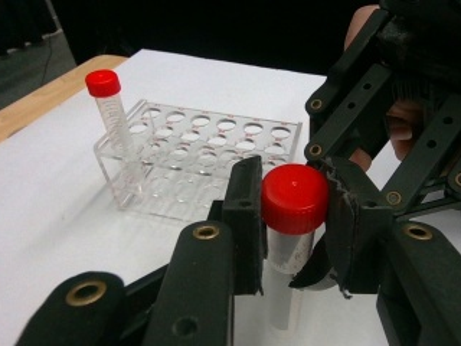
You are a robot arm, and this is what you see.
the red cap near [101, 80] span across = 0.019 meters.
